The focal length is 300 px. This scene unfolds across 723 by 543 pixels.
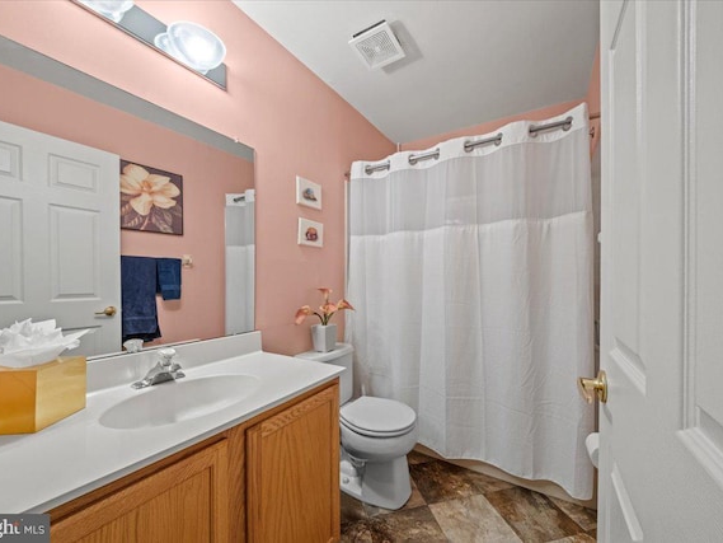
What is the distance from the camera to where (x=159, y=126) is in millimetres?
1183

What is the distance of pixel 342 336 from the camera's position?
7.06 ft

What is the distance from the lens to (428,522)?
55.9 inches

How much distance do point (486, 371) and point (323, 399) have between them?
103cm

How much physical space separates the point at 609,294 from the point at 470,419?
1.37 meters

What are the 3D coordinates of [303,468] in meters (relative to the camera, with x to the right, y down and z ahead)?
(-0.19, 0.67, 1.02)

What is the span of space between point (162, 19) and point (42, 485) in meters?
1.54

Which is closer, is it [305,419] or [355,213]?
[305,419]

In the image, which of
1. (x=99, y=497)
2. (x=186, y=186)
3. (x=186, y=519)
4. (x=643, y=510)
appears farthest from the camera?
(x=186, y=186)

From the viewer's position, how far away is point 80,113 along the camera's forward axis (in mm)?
986

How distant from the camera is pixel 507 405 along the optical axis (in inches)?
63.5

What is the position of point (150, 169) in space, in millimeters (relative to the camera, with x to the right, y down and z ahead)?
(-788, -382, 1145)

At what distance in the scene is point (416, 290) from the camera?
6.38ft

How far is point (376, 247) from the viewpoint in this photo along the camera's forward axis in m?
2.06

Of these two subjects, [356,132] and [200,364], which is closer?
[200,364]

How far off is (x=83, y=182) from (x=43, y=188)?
0.32 ft

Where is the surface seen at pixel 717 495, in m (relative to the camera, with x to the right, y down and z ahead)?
(0.30, 0.19, 0.24)

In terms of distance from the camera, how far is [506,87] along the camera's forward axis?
197 cm

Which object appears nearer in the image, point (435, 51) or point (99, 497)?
point (99, 497)

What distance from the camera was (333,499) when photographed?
1.16 meters

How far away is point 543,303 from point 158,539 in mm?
1701

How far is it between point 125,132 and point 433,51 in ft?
5.11

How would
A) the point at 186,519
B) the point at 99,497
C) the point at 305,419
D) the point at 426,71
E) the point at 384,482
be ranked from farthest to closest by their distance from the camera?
the point at 426,71, the point at 384,482, the point at 305,419, the point at 186,519, the point at 99,497
